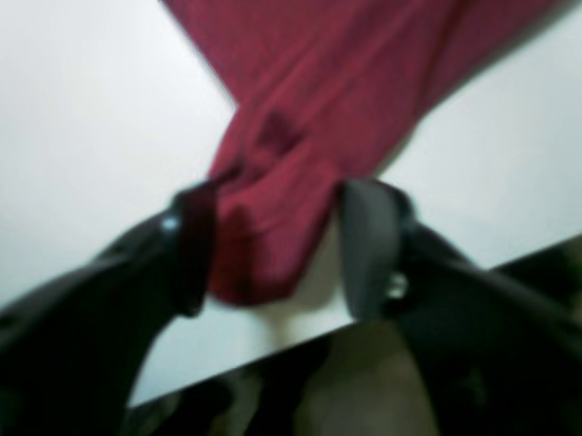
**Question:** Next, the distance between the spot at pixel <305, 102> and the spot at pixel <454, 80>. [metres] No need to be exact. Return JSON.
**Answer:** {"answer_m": 0.06}

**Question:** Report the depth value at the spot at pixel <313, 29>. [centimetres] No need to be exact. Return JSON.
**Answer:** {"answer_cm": 13}

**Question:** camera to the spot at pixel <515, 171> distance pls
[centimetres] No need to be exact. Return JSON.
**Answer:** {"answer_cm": 13}

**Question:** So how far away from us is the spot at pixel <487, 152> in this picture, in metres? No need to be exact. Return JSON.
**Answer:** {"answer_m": 0.13}

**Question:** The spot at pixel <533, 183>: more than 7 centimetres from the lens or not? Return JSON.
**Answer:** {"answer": true}

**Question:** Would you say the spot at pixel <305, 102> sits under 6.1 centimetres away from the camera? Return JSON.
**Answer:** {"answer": false}

